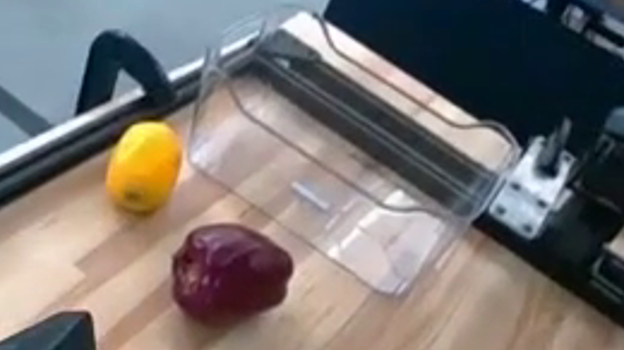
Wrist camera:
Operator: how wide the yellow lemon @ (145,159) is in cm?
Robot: Just about 5.0 cm.
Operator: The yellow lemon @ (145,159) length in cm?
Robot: 7.1 cm.
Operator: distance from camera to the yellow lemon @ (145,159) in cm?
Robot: The camera is 58.7 cm from the yellow lemon @ (145,159).
